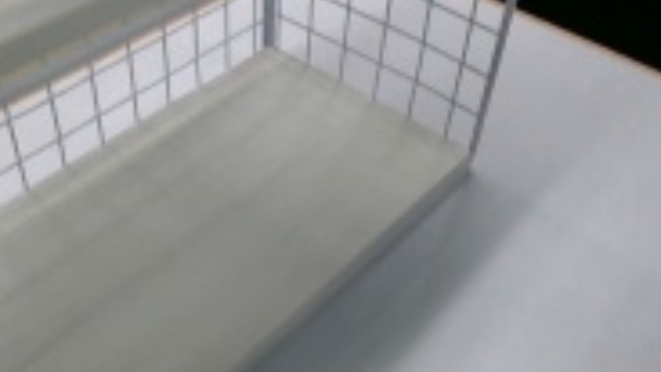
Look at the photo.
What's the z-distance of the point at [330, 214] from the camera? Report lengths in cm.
40.1cm

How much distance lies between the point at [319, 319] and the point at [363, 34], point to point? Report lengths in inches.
9.8in

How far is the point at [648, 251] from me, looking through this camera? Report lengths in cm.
42.4cm

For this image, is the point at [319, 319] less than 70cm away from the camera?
Yes

